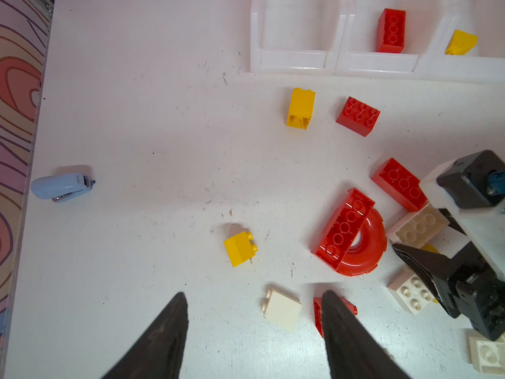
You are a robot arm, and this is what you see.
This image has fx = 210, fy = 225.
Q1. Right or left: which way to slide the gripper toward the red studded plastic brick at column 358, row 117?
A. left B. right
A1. B.

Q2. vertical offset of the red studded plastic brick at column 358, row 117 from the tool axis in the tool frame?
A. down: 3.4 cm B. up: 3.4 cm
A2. B.

